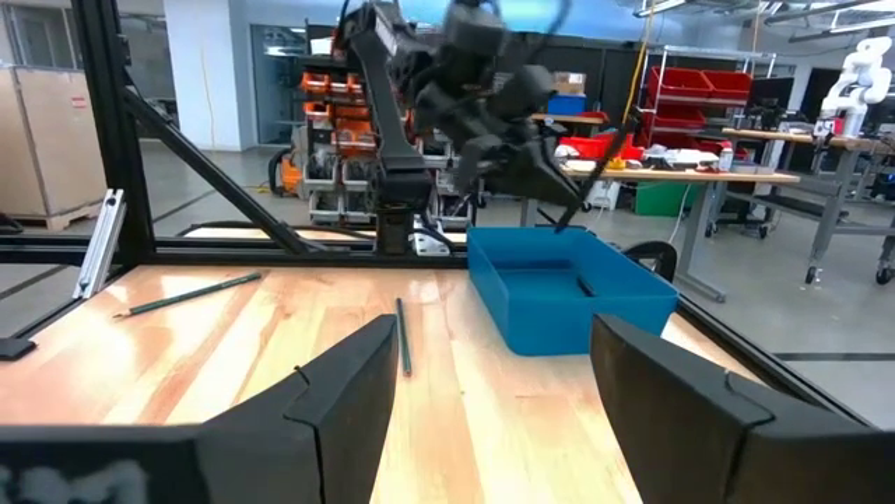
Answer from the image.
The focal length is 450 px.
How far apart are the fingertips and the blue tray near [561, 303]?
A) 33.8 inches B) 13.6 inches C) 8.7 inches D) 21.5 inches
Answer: B) 13.6 inches
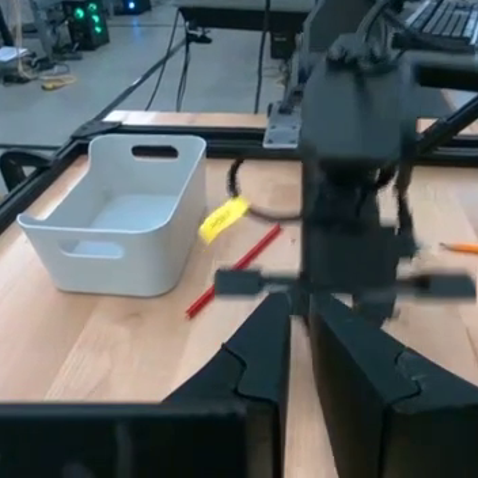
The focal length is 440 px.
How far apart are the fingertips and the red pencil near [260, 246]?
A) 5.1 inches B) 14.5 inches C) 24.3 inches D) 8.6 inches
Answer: B) 14.5 inches
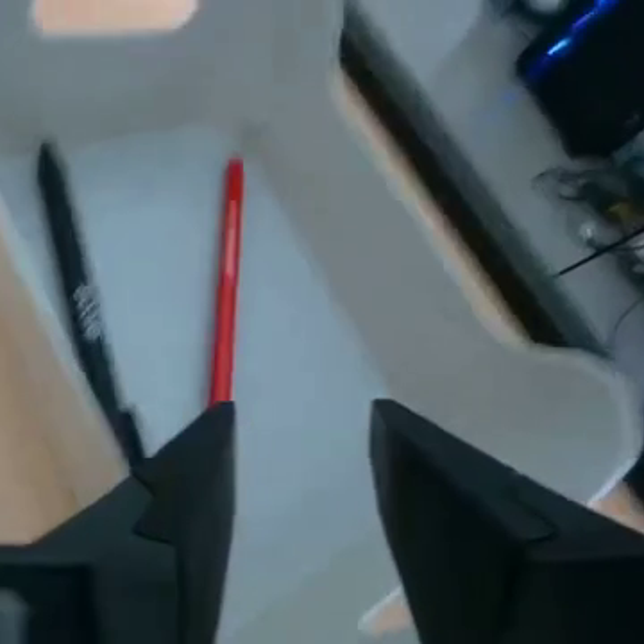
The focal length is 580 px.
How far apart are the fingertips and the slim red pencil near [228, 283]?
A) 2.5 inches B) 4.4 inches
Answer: B) 4.4 inches
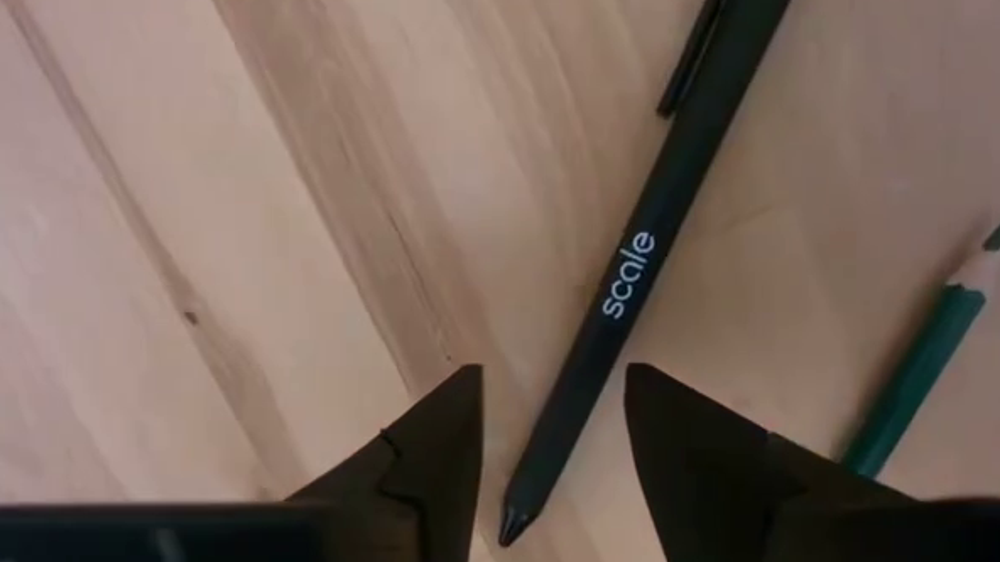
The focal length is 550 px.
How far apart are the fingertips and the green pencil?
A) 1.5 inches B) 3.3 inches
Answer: B) 3.3 inches
